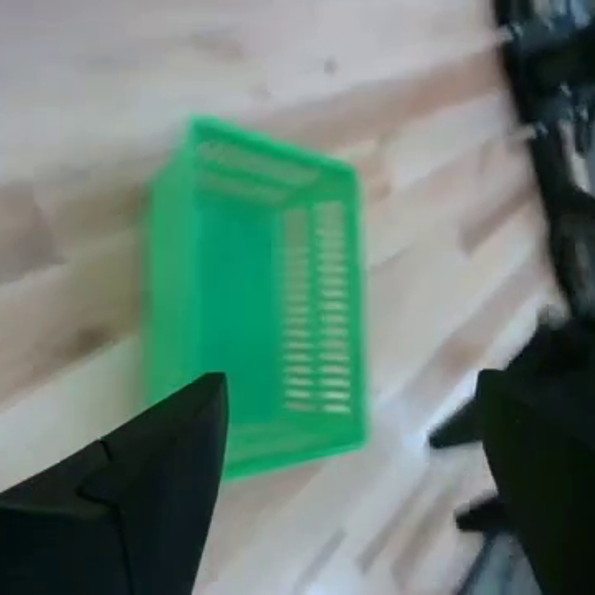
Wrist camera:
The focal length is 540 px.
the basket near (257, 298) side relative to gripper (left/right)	left
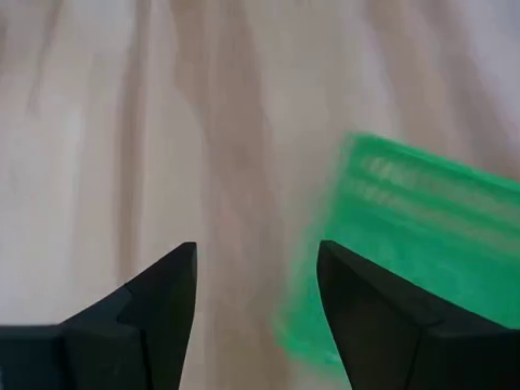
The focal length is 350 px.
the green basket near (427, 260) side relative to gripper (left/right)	right
